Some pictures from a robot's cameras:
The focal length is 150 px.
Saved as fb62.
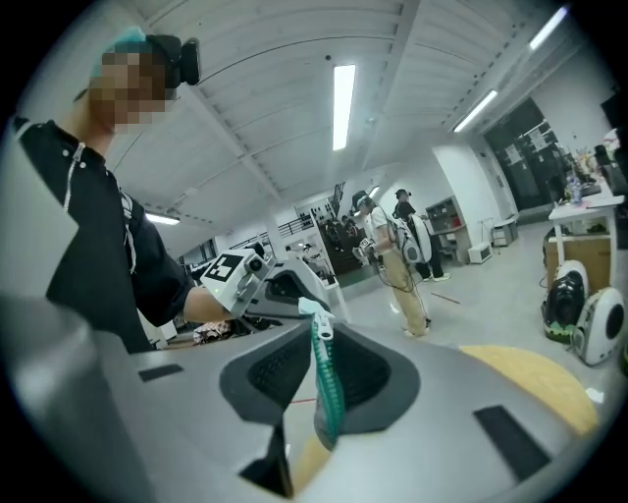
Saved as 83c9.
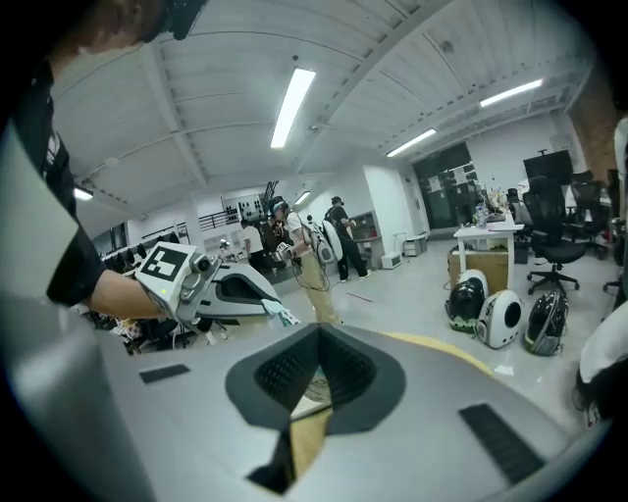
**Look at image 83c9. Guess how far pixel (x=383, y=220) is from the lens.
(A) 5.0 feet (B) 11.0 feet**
B

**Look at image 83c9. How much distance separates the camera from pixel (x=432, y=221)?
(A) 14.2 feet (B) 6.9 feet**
A

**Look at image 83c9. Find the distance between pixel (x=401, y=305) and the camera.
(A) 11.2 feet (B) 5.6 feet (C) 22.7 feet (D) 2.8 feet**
B

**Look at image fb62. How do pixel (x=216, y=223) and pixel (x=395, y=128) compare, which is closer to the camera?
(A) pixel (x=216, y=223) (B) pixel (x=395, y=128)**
B

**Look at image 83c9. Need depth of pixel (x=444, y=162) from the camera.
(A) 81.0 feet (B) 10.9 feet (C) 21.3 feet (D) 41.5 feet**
B

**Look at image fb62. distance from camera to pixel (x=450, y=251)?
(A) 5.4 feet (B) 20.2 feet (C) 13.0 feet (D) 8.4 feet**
D

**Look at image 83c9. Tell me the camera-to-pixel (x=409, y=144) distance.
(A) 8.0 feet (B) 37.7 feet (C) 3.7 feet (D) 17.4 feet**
A

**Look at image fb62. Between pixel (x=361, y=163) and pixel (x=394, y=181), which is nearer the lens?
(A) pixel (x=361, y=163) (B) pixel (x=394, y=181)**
A

